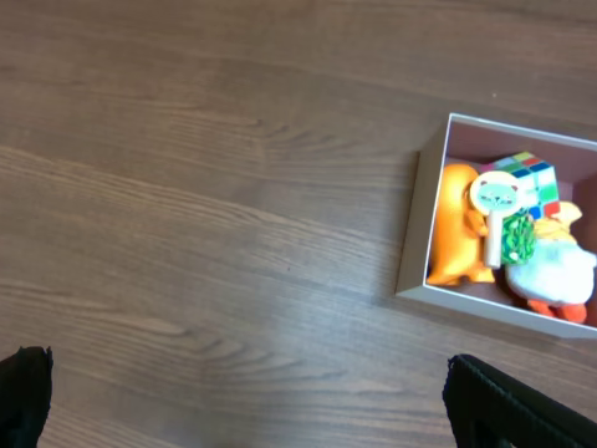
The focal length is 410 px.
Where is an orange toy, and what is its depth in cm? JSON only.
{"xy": [458, 229], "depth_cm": 42.5}
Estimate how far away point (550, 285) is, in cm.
40.0
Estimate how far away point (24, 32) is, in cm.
59.1
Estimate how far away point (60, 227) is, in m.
0.510
